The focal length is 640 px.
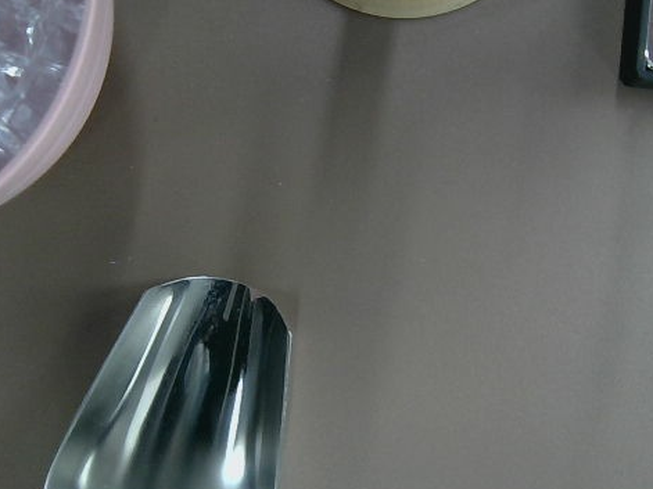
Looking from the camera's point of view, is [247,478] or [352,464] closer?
[247,478]

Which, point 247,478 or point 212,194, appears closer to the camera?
point 247,478

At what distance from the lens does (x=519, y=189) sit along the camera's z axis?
1.026ft

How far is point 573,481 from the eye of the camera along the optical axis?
0.313 m

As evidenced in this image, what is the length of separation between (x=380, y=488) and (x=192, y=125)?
201 mm

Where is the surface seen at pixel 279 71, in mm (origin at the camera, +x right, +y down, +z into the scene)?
(-22, -84, 314)

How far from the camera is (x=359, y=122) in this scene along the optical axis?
31.4 centimetres

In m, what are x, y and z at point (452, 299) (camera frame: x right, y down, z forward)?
(0.063, 0.028, 0.314)

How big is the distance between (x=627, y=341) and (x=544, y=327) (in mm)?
43

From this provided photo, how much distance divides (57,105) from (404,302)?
17.4 centimetres

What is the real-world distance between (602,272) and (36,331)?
278 millimetres

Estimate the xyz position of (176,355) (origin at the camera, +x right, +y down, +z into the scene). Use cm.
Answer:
(-6.8, 5.1, 29.7)

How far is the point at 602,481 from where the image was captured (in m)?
0.313

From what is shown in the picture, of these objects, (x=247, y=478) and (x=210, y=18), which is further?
(x=210, y=18)

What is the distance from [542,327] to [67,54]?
244mm

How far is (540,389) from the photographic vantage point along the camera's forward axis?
313mm

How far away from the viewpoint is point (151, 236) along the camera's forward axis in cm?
31.6

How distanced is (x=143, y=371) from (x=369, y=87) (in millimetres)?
170

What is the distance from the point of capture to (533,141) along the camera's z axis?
313mm

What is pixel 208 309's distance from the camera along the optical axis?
0.998ft

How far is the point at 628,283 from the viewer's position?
0.312m
